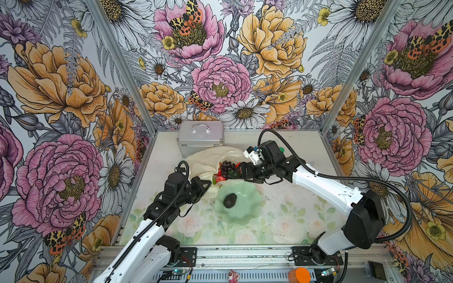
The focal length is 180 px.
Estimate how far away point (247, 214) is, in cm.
86.3
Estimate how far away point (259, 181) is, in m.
0.738
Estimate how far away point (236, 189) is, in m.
0.921
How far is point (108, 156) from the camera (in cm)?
82.8
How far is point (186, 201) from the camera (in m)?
0.641
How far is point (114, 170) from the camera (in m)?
0.869
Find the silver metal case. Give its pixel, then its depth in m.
(193, 136), 1.009 m
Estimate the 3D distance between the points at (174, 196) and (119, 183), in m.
0.507
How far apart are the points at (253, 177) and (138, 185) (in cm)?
67.8
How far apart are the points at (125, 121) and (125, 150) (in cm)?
15.8
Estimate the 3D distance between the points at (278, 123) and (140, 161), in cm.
94.9
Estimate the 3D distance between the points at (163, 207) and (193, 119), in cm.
76.9
